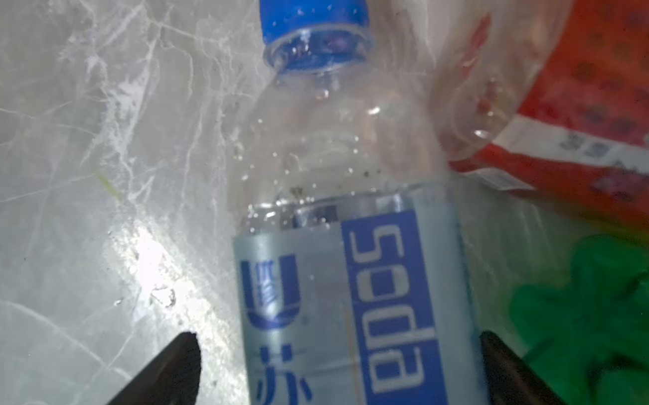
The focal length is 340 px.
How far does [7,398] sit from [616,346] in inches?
7.67

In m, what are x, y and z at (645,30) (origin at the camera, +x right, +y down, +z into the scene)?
(0.064, -0.032, 0.061)

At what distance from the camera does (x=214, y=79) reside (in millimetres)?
123

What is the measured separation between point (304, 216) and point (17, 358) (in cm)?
13.4

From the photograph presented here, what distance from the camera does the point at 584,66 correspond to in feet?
0.202

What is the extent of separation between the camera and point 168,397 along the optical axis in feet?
0.285

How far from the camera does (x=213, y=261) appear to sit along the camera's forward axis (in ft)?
0.423

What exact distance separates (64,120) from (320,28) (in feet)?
0.350

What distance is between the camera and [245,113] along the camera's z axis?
0.406 ft

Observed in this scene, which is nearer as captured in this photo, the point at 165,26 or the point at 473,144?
the point at 473,144

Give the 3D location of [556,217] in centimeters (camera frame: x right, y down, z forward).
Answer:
(8.5, 0.5, 12.2)

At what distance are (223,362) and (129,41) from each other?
0.384ft

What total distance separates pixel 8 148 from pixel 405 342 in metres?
0.153

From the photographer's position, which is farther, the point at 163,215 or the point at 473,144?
the point at 163,215

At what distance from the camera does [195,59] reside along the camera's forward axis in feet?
0.403

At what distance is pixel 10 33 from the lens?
0.125 m

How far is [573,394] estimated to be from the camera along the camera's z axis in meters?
0.085

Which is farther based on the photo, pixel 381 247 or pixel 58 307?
pixel 58 307

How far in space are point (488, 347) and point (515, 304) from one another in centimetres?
4.4

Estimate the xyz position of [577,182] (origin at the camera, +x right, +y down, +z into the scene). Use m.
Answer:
(0.057, -0.004, 0.074)

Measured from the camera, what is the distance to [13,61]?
0.126 meters
